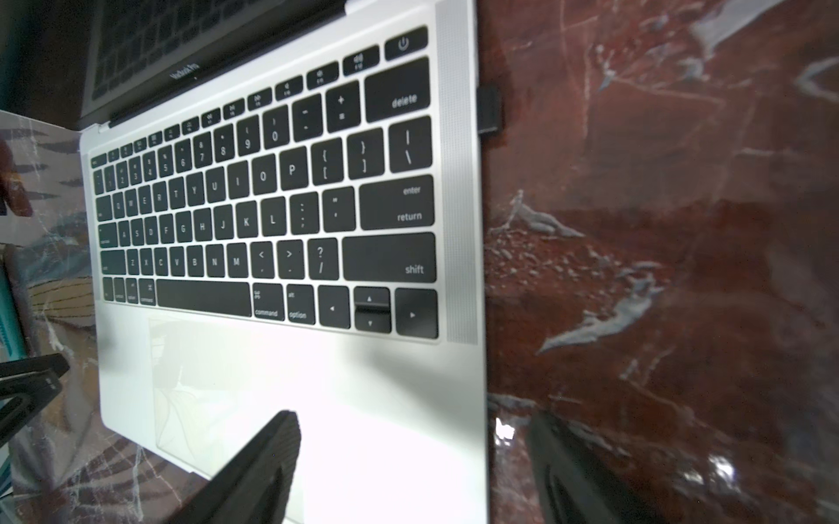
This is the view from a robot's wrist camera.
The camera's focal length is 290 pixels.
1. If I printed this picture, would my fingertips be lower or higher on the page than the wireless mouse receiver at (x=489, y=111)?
In the picture, the fingertips appear lower than the wireless mouse receiver at (x=489, y=111).
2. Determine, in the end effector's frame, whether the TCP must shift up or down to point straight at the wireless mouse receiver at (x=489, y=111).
Move the gripper up.
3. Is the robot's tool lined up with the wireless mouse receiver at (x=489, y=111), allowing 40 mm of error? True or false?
False.
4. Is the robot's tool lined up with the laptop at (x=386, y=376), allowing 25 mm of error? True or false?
True.
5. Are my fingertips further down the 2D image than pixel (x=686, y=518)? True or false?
False.
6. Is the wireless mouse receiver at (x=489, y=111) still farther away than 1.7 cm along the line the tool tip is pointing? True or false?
True.
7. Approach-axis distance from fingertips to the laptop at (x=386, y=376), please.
2.0 cm from the fingertips.
